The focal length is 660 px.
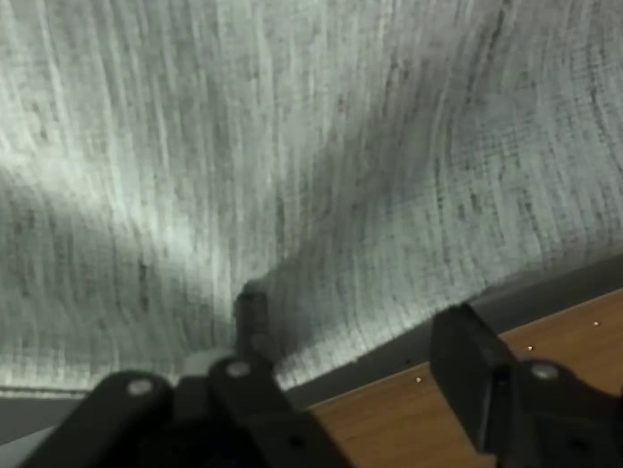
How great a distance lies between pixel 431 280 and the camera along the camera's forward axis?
0.171 m

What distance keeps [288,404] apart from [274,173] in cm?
7.2

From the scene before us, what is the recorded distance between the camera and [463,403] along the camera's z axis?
15.4 cm

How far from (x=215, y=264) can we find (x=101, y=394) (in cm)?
6.2

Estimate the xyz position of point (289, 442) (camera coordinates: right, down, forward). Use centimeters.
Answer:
(-0.3, 3.1, 9.6)

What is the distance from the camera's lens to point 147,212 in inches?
6.38

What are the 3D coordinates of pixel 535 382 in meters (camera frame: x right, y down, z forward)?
(0.041, 0.027, 0.127)

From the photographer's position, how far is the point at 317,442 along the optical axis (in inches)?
3.81

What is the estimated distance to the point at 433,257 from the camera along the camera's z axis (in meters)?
0.172

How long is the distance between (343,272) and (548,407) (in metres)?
0.070

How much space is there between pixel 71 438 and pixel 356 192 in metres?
0.100

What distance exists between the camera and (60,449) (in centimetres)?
9.7

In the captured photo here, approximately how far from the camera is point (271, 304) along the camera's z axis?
0.170 m

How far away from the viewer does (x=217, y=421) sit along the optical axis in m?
0.114

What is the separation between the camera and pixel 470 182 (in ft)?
0.573

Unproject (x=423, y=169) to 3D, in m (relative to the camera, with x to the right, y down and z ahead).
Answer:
(0.028, -0.016, 0.176)
